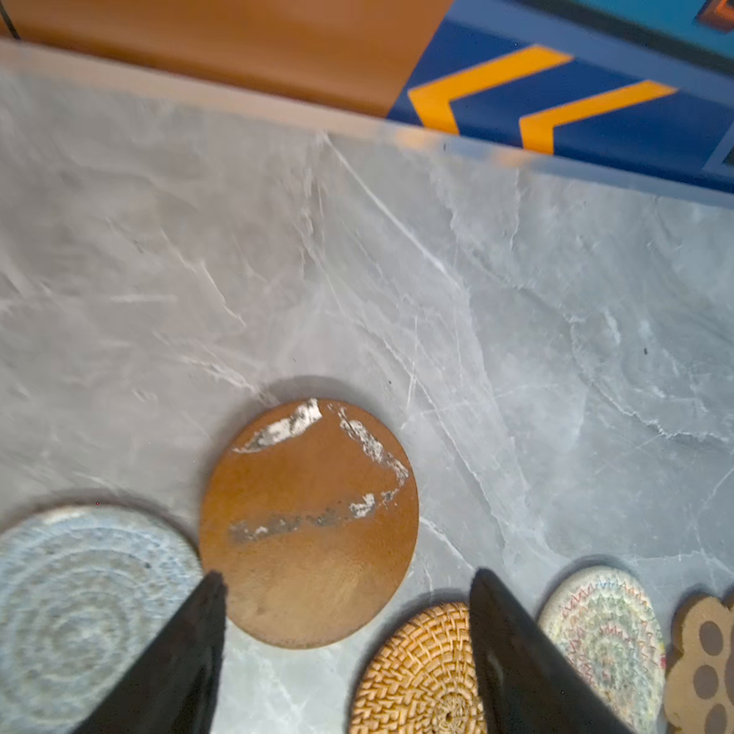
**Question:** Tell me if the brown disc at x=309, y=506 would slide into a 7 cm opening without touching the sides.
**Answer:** No

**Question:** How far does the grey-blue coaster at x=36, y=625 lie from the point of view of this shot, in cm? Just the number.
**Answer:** 16.7

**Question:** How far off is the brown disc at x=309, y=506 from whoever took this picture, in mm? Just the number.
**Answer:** 200

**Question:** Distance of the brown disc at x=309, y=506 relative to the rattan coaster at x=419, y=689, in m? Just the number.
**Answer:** 0.111

